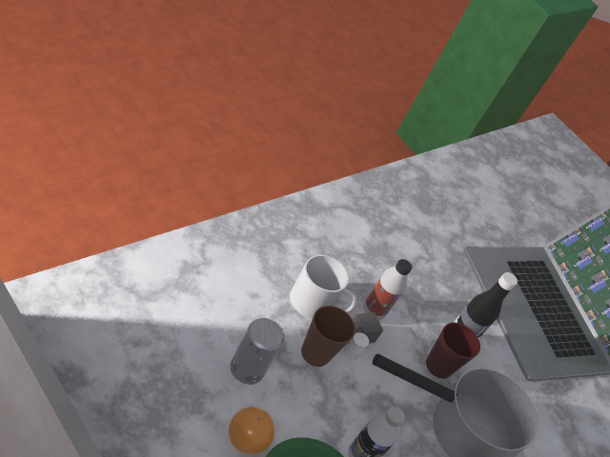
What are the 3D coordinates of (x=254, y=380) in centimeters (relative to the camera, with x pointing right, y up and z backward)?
(-9.1, -27.0, -144.0)

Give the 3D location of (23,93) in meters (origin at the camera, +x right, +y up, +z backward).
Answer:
(-0.967, 0.463, -2.783)

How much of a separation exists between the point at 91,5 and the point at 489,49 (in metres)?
1.573

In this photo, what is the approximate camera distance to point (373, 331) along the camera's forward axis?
157.5cm

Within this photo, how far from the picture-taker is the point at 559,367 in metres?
1.733

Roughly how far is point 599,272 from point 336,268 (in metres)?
0.674

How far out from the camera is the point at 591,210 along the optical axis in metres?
2.180

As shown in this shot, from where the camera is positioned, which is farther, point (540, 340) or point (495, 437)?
point (540, 340)

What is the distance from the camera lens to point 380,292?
160.8 centimetres

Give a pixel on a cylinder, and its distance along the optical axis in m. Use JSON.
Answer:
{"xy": [356, 346], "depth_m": 1.539}

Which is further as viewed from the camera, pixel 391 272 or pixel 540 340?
pixel 540 340

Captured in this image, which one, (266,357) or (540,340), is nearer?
(266,357)

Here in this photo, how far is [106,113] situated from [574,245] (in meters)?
1.689

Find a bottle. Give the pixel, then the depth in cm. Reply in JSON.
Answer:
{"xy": [377, 434], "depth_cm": 134.8}

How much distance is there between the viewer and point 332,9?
3.856m

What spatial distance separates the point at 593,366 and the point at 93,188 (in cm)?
161.3

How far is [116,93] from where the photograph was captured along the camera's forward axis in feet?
9.661

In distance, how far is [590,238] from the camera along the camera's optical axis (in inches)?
75.53

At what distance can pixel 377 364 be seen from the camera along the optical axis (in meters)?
1.432
